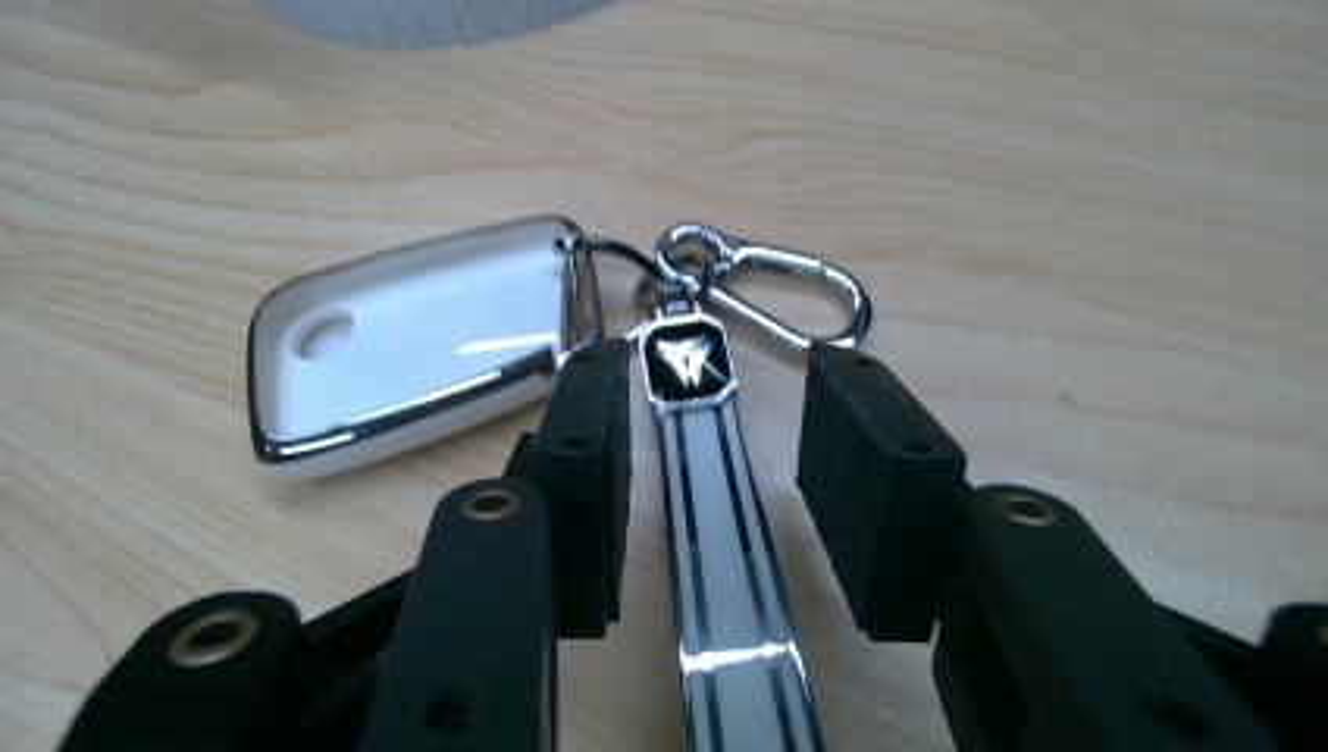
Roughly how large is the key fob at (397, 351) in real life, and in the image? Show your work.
Real size ≈ 6.5 cm
Edges: (249, 396), (597, 291)
Size in pixels = √((597 − 249)² + (396 − 291)²) = 363 px
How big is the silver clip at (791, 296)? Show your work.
Real size ≈ 4.7 cm
Edges: (664, 232), (863, 332)
Size in pixels = √((863 − 664)² + (332 − 232)²) = 223 px
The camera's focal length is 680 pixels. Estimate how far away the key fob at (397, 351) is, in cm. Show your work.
Depth = focal length × real size ÷ size in pixels = 680 × 6.5 ÷ 363 = 12.2 cm
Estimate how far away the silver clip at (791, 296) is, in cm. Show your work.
Depth = focal length × real size ÷ size in pixels = 680 × 4.7 ÷ 223 = 14.3 cm
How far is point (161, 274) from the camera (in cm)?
15.7
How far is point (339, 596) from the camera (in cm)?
11.7
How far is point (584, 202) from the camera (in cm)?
16.0
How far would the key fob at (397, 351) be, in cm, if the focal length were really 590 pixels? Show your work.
Depth = focal length × real size ÷ size in pixels = 590 × 6.5 ÷ 363 = 10.6 cm
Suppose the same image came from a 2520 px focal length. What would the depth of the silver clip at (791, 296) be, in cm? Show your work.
Depth = focal length × real size ÷ size in pixels = 2520 × 4.7 ÷ 223 = 53.1 cm
